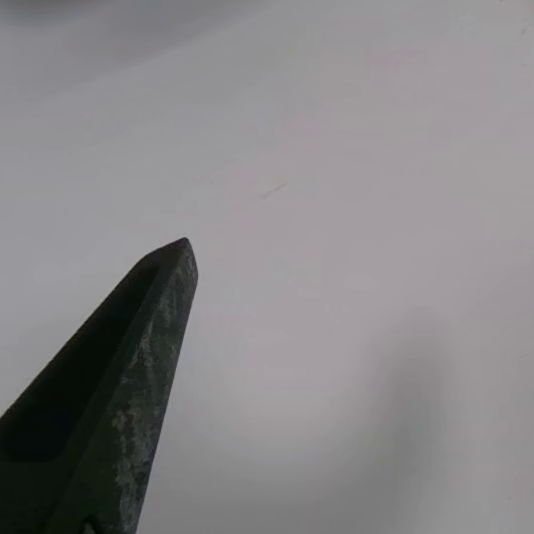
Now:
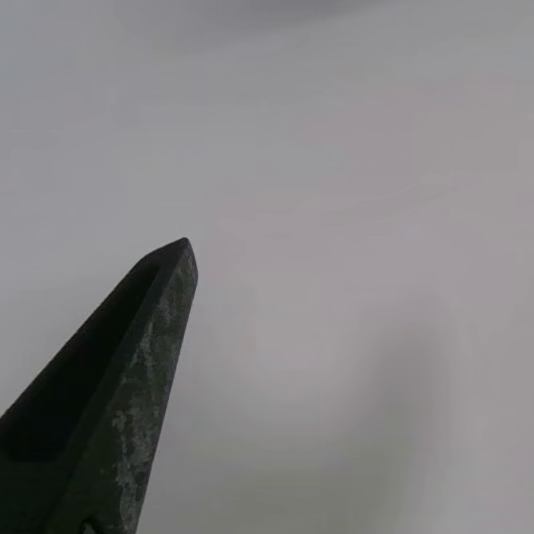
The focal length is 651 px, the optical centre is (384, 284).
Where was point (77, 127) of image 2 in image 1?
out of view
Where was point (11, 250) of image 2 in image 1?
out of view
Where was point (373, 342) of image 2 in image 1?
[261, 369]
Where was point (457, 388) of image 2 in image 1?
[350, 402]
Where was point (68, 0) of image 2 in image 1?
out of view
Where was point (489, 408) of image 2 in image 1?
[384, 417]
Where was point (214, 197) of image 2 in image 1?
[82, 245]
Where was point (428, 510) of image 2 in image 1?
[337, 530]
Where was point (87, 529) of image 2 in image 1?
on the gripper
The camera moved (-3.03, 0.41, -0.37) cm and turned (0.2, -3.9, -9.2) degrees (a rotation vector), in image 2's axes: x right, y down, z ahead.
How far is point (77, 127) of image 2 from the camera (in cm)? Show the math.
Same point in image 1: out of view, so can't triangulate
Estimated depth: about 31.2 cm
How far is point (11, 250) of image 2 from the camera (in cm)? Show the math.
Same point in image 1: out of view, so can't triangulate
Estimated depth: about 29.4 cm
